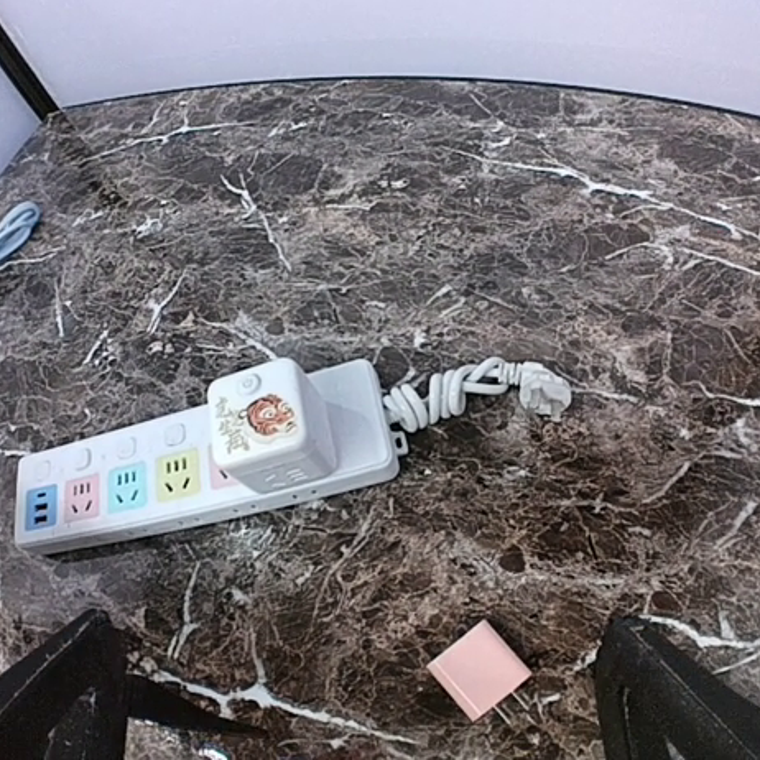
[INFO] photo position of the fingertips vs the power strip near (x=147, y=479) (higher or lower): lower
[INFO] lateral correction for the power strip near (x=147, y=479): left
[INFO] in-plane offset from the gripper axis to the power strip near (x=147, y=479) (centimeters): 14.8 left, 14.1 down
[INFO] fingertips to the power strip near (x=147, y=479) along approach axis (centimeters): 23.4
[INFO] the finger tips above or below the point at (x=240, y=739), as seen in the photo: above
